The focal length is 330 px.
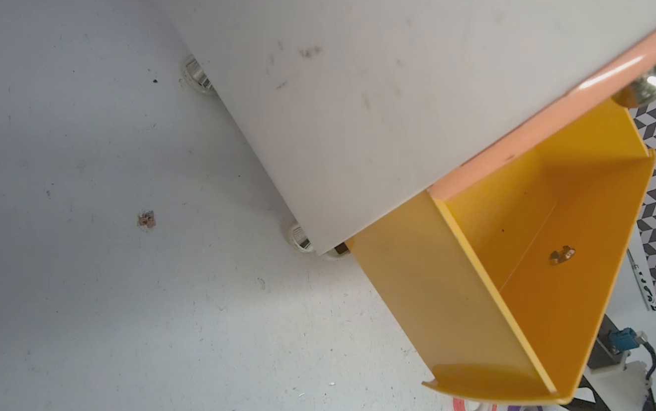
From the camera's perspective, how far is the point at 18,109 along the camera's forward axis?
225 millimetres

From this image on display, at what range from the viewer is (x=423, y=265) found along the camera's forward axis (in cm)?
12.8

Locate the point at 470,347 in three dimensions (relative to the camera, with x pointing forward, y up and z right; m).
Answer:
(0.130, -0.057, 0.061)

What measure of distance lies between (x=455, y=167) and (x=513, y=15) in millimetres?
40

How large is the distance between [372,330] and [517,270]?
0.414 feet

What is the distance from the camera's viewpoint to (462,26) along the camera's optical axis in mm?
89

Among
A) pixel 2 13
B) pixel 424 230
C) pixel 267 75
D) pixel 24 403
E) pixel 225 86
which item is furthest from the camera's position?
pixel 2 13

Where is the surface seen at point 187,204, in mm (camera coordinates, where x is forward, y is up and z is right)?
(245, -1, -91)

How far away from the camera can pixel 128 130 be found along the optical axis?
244 millimetres

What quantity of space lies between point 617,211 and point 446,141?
0.178 meters

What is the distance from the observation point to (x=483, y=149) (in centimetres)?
9.2

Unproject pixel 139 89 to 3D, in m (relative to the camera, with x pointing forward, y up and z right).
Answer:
(0.255, 0.071, -0.121)

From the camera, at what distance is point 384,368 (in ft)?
0.884

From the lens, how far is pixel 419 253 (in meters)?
0.127

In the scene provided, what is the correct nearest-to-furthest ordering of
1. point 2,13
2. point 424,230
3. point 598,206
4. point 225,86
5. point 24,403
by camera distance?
point 424,230 < point 225,86 < point 24,403 < point 598,206 < point 2,13

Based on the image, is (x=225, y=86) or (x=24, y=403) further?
(x=24, y=403)

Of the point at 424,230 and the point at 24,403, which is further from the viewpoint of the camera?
the point at 24,403

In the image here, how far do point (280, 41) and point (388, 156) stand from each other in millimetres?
57

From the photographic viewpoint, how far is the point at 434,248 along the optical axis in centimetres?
11.9

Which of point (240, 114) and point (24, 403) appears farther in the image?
point (24, 403)

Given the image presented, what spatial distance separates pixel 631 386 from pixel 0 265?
0.434 meters

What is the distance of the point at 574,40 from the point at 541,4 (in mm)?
12

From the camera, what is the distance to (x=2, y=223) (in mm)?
207
